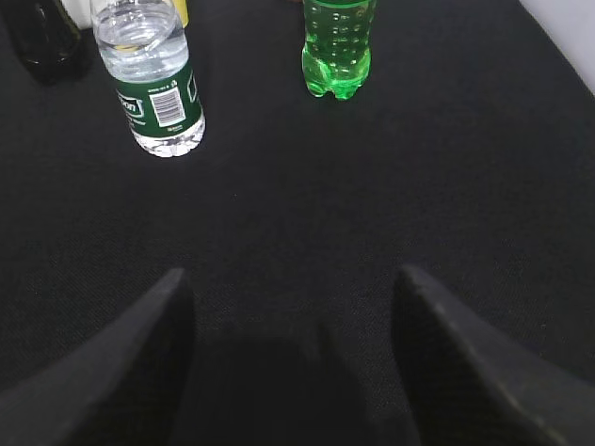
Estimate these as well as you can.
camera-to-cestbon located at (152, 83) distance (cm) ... 30.4
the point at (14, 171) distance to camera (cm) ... 34.8
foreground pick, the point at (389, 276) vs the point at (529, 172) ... point at (389, 276)
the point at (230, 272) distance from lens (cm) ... 30.1
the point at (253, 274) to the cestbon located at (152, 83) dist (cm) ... 14.3
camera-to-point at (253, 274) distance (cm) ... 30.0
